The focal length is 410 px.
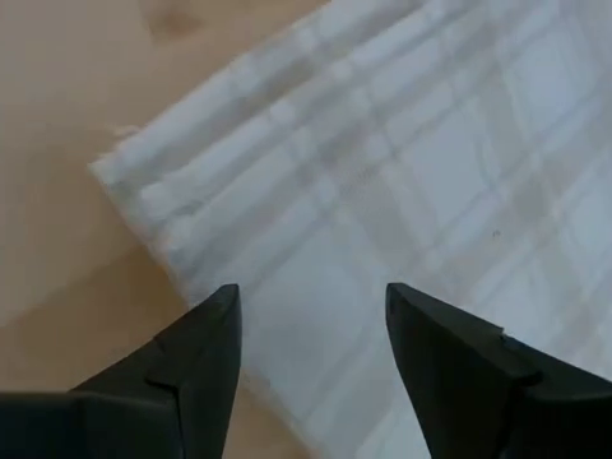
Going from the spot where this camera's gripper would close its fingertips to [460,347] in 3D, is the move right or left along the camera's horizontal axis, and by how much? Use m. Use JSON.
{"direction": "right", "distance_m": 0.025}

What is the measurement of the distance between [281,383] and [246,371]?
0.016m

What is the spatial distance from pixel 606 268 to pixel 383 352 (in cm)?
17.5

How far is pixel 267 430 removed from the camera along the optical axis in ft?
0.506

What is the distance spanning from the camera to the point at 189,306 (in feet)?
0.437

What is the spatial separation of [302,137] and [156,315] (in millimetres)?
79

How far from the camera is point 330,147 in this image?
0.154m

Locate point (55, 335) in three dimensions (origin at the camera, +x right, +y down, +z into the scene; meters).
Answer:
(-0.073, 0.031, 0.113)

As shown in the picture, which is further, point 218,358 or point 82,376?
point 82,376

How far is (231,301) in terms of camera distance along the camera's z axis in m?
0.090

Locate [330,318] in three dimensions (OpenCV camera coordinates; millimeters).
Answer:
(9, 35, 163)

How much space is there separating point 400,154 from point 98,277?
0.399ft

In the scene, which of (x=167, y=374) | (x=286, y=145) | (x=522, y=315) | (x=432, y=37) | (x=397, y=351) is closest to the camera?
(x=167, y=374)

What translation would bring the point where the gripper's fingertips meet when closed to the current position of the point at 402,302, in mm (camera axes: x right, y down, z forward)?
(20, -4, -15)

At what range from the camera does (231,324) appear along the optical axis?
8.7cm

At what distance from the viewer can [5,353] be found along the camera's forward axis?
10.7cm

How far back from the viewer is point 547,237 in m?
0.230

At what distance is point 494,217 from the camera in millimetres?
205

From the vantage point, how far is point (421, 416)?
88 mm

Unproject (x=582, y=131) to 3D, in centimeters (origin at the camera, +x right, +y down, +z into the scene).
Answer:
(14.9, -5.3, 23.4)

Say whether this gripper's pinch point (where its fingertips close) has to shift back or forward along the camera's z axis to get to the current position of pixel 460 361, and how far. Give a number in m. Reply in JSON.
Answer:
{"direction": "back", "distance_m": 0.037}

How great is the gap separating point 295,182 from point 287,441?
3.95 inches

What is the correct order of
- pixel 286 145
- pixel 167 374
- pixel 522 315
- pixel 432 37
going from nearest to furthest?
pixel 167 374 → pixel 286 145 → pixel 432 37 → pixel 522 315

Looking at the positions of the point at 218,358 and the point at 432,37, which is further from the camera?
the point at 432,37

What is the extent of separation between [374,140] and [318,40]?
0.043 metres

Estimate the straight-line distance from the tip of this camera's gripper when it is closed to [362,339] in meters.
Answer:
0.070

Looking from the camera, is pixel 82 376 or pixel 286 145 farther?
pixel 286 145
